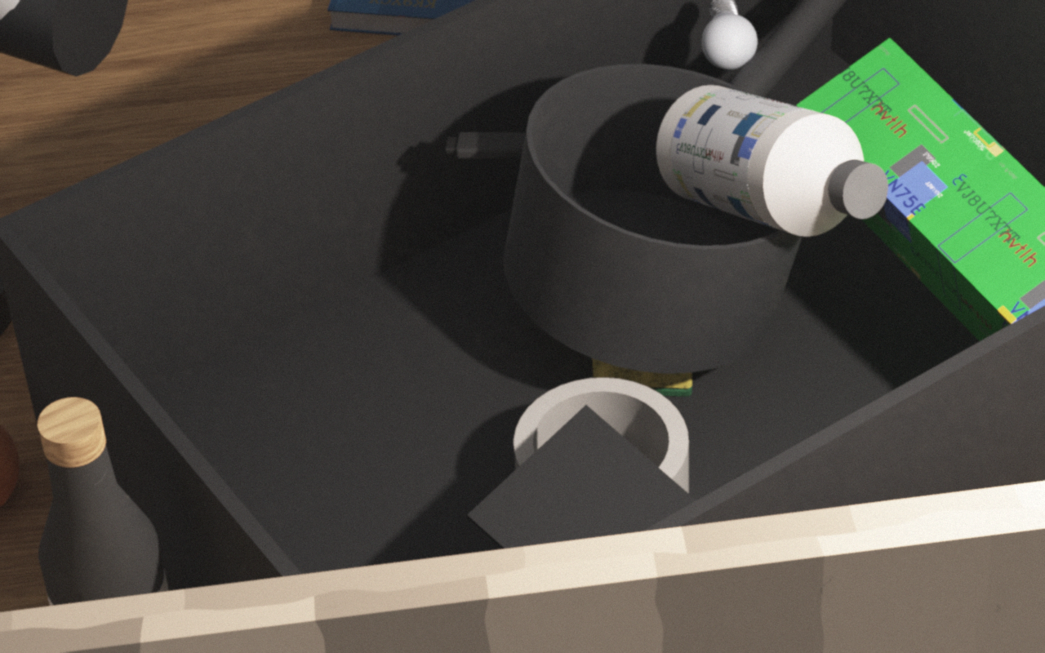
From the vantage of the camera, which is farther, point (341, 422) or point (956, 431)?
point (341, 422)

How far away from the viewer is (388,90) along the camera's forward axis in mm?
1629

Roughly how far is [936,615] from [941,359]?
72.3 centimetres

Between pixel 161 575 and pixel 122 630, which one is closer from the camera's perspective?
pixel 122 630

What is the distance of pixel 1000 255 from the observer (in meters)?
1.50

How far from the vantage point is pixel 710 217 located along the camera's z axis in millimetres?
1694

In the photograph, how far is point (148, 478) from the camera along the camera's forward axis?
4.813 ft

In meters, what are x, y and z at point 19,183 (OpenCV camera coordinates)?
(-0.326, -0.093, 1.798)

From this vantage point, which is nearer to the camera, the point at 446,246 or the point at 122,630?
the point at 122,630

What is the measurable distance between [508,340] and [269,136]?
0.648 ft

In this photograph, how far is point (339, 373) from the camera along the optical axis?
1.66 m

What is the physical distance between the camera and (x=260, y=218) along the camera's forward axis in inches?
64.11

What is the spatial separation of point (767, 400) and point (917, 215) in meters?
0.16

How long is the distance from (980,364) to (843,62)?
18.43 inches

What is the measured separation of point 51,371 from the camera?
1544 mm

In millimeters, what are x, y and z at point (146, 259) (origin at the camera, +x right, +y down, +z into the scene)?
(-216, -38, 1594)

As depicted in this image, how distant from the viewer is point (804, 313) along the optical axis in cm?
168.0
